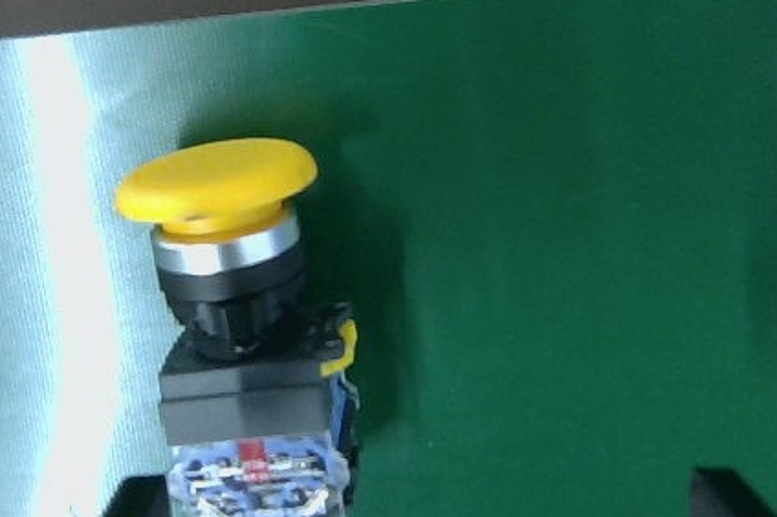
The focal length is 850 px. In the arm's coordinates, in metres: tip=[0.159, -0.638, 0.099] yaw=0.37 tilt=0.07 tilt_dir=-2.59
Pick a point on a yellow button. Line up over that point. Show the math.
Yellow button: at (220, 187)
Where the gripper would land: (423, 418)
Offset right in the image ≈ -0.037 m
Offset up in the image ≈ 0.057 m
Image right, in the arm's axes = (cos(yaw), sin(yaw)) = (cos(0.37), sin(0.37)) = (0.932, 0.362)
Image up, in the arm's axes = (-sin(yaw), cos(yaw)) = (-0.362, 0.932)
Move = offset right * image right + offset up * image up = -0.037 * (0.932, 0.362) + 0.057 * (-0.362, 0.932) = (-0.055, 0.040) m
New position = tip + move = (0.159, -0.638) + (-0.055, 0.040) = (0.104, -0.598) m
Distance to move = sqrt((-0.055)^2 + 0.040^2) = 0.068 m
Lined up to begin with (within 0.02 m)? 0.068 >= 0.02, so no
